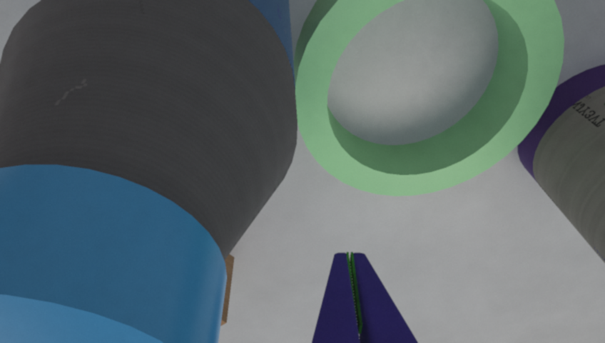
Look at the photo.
How far ahead of your fingertips is the spot at pixel (494, 194), counting only the way the gripper faces? Answer in a sentence. Moving straight along its axis, the tool tip reaches the level of the spot at pixel (494, 194) after 7.7 cm.
How far ahead, along the approach direction, is the roll of tape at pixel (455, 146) from the gripper fingers? Answer in a sentence. The along-axis distance from the fingertips to the roll of tape works out to 6.0 cm.
Am I, at my fingertips, closer than 20 cm to the bottle at pixel (149, 126)? Yep
Would the spot at pixel (551, 329) remain out ahead of the end effector after it moves 5 cm forward? Yep
Is the gripper pointing at the roll of tape tightly enough, meaning within 4 cm? Nope
